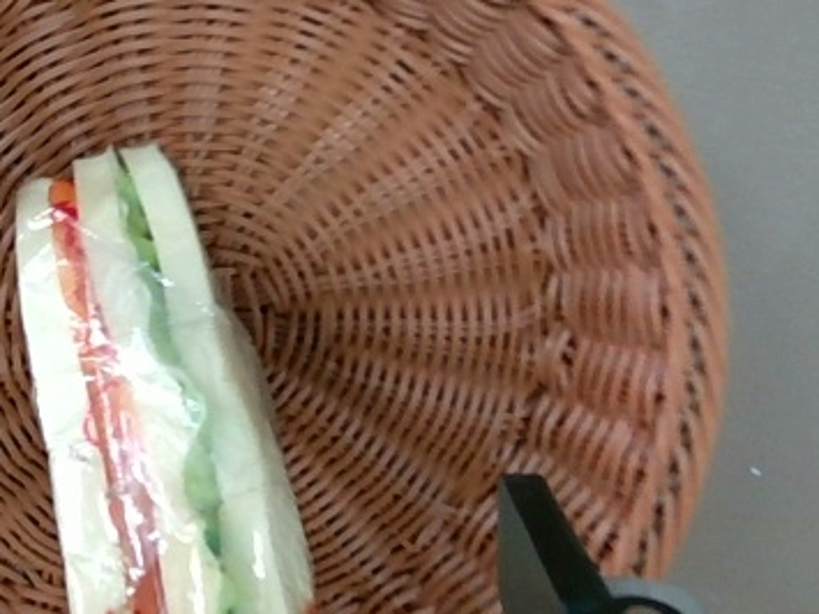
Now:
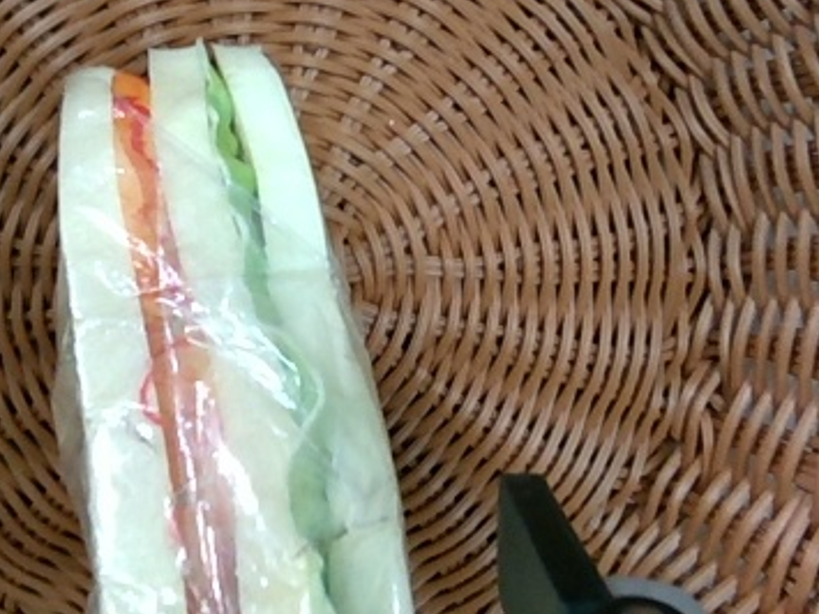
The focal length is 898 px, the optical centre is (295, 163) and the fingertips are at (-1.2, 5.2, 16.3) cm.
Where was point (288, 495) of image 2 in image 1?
[182, 483]
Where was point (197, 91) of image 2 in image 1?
[110, 189]
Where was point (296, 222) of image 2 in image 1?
[188, 282]
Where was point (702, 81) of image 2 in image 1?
[513, 106]
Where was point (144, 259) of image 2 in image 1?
[79, 329]
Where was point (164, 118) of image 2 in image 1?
[88, 215]
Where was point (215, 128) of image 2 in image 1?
[125, 216]
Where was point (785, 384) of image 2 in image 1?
[606, 333]
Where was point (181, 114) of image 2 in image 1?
[99, 209]
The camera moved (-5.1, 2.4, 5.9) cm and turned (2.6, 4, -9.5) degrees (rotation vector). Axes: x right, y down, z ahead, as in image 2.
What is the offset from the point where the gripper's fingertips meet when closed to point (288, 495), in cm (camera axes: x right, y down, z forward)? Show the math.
In image 1: (182, 483)
Lens distortion: small
Corrected for the turn = (182, 483) rotated by (-2.6, -4, 9.5) degrees = (59, 505)
Shift in x = 59 - 288 = -229 px
Pixels from centre = 59 - 295 = -236 px
Depth = (focal length * move right - pixels from centre * move ahead) / shift = (898 * (-5.1) - (-236) * 5.9) / (-229) = (-4579.8 - (-1392.4)) / (-229) = -3187.4 / (-229) = 13.9 cm
Right of the camera = (x - centre x) * depth / focal length = (288 - 295) * 13.9 / 898 = -0.1 cm
Down from the camera = (y - centre y) * depth / focal length = (495 - 163) * 13.9 / 898 = 5.1 cm
Offset = (right, down, depth) - fingertips = (-0.1, 5.1, 13.9) - (-1.2, 5.2, 16.3) = (1.1, -0.1, -2.4) cm
Between the fingers? yes
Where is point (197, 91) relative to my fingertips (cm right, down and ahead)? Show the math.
In image 1: (110, 189)
Lens distortion: small
Corrected for the turn = (110, 189) rotated by (-2.6, -4, 9.5) degrees = (38, 194)
Shift in x = 38 - 197 = -159 px
Pixels from centre = 38 - 295 = -257 px
Depth = (focal length * move right - pixels from centre * move ahead) / shift = (898 * (-5.1) - (-257) * 5.9) / (-159) = (-4579.8 - (-1516.3)) / (-159) = -3063.5 / (-159) = 19.3 cm
Right of the camera = (x - centre x) * depth / focal length = (197 - 295) * 19.3 / 898 = -2.1 cm
Down from the camera = (y - centre y) * depth / focal length = (91 - 163) * 19.3 / 898 = -1.5 cm
Offset = (right, down, depth) - fingertips = (-2.1, -1.5, 19.3) - (-1.2, 5.2, 16.3) = (-0.9, -6.7, 3.0) cm
Between the fingers? no
